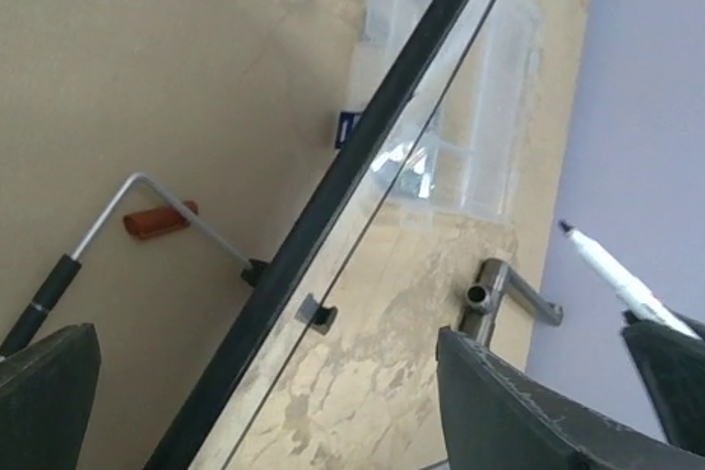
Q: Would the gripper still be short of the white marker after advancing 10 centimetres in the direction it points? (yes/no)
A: No.
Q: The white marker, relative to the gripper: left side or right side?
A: Right.
